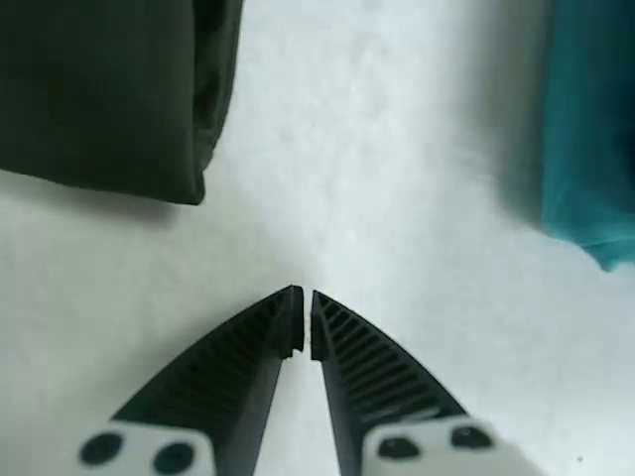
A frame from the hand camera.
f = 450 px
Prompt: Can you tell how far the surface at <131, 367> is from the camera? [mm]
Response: 126mm

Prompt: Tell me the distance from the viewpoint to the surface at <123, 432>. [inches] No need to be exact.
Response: 3in

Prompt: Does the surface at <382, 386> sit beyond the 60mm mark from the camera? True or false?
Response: true

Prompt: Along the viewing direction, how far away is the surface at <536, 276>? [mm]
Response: 141mm

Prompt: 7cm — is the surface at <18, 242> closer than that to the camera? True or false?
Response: false

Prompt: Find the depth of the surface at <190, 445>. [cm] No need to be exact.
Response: 7cm

